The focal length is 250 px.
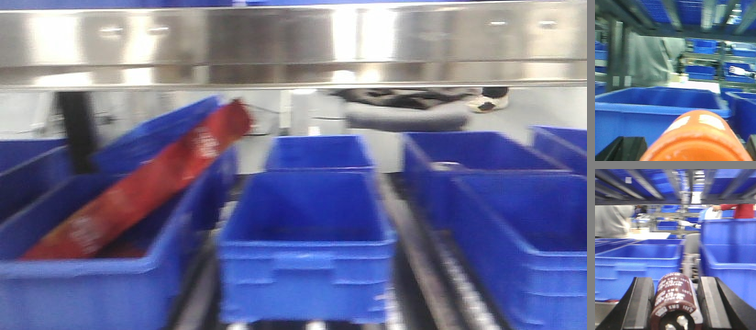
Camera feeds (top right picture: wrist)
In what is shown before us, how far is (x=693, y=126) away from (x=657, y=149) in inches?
0.69

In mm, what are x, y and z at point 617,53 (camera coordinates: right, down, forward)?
(-249, -117, 1098)

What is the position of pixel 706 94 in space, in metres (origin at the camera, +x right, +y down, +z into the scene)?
(0.127, 0.058, 1.007)

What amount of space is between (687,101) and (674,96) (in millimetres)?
65

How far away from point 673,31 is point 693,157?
1.087 meters

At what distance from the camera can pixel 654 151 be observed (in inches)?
3.53

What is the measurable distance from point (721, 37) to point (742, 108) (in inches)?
16.45

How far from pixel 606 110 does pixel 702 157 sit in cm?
49.5

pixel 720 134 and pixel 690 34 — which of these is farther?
pixel 690 34

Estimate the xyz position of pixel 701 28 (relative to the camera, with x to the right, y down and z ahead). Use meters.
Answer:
(0.117, -0.231, 1.103)

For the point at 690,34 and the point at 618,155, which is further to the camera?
the point at 690,34

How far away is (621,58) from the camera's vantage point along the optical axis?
1117mm

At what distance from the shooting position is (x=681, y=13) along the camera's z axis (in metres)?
0.967

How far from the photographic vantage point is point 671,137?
0.089m

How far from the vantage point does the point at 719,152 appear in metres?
0.085

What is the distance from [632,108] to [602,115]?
7.3 centimetres

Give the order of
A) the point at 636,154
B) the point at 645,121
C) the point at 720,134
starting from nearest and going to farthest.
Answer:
the point at 720,134
the point at 636,154
the point at 645,121

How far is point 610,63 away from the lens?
1096 mm

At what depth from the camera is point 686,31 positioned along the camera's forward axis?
1134mm

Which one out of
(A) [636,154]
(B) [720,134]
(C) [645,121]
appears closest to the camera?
(B) [720,134]

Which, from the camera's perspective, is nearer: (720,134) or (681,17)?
(720,134)

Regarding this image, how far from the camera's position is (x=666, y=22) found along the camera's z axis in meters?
1.102

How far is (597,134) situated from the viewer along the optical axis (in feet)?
1.861
